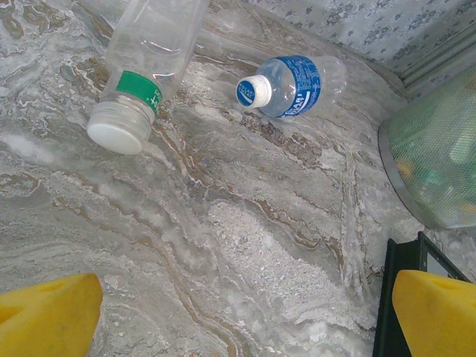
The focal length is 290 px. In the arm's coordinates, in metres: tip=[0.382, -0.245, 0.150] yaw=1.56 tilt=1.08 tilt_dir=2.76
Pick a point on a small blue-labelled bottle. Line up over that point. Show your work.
Small blue-labelled bottle: pixel (290, 85)
Going straight down, the gripper lands at: (132, 314)
Gap right in the picture ~ 0.098 m
Gap up in the picture ~ 0.209 m
Picture right, in the arm's axes = (cos(yaw), sin(yaw)) = (cos(1.56), sin(1.56)) = (0.011, 1.000)
Picture up, in the arm's axes = (-sin(yaw), cos(yaw)) = (-1.000, 0.011)
Move = gap right * picture right + gap up * picture up = 0.098 * (0.011, 1.000) + 0.209 * (-1.000, 0.011) = (-0.208, 0.100) m
Goal = tip + move = (0.382, -0.245) + (-0.208, 0.100) = (0.174, -0.145) m
Distance to move = sqrt((-0.208)**2 + 0.100**2) = 0.231 m
Lined up before moving (within 0.02 m)? 0.231 >= 0.02, so no
